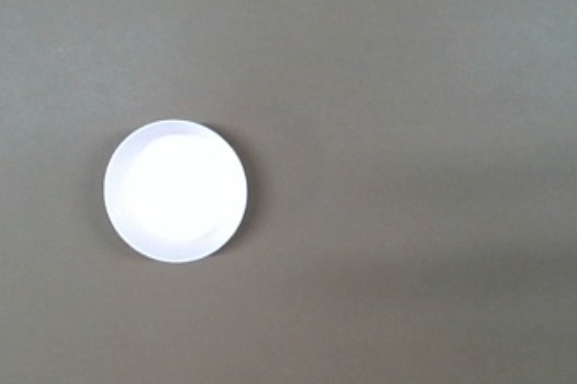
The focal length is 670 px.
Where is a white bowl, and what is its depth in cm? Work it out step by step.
Location: (176, 183)
Endpoints: (104, 192), (247, 192)
Size in the image = 247 - 104 = 143 px
Real size ≈ 12.4 cm
Depth = focal length × real size / size in the image = 670 × 12.4 / 143 = 58.1 cm
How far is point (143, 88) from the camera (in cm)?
58.5
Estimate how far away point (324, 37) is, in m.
0.58
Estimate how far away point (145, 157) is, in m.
0.58
